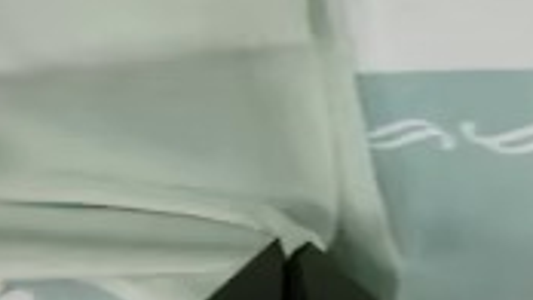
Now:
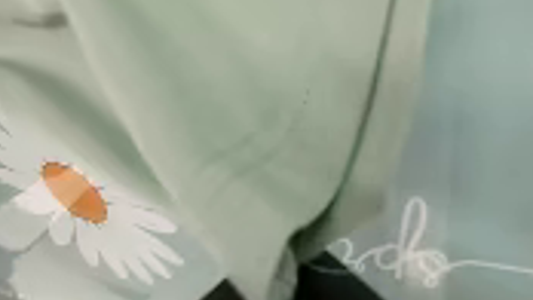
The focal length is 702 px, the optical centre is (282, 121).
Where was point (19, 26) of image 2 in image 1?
out of view
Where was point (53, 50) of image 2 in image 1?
out of view
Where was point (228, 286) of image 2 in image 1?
on the gripper
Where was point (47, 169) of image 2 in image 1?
out of view
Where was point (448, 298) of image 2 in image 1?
out of view
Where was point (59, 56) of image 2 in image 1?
out of view
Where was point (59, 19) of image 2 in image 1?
out of view
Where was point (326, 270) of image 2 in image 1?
on the gripper
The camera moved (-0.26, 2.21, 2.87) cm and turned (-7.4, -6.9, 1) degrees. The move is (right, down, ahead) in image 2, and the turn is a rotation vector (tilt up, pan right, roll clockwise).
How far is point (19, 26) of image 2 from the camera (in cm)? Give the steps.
In image 1: out of view, so can't triangulate
Depth by eye ≈ 27.6 cm
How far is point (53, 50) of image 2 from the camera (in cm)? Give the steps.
In image 1: out of view, so can't triangulate
Depth by eye ≈ 27.6 cm
